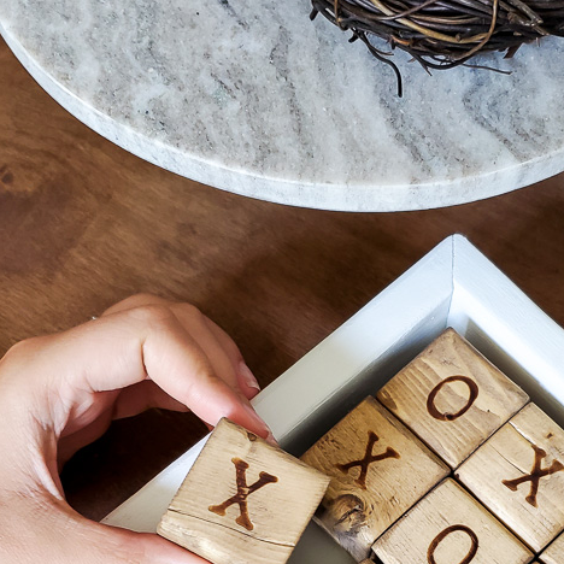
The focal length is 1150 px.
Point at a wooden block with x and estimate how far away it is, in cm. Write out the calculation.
Pixel: (244, 505)
Endpoints: (215, 563), (274, 447)
Size in pixels = √((274 - 215)² + (563 - 447)²) = 130 px
Real size ≈ 3.9 cm
Distance from the camera = focal length · real size / size in pixels = 1150 · 3.9 / 130 = 34.5 cm
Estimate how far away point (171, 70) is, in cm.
38.9
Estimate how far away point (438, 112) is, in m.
0.39
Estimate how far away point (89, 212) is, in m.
0.47
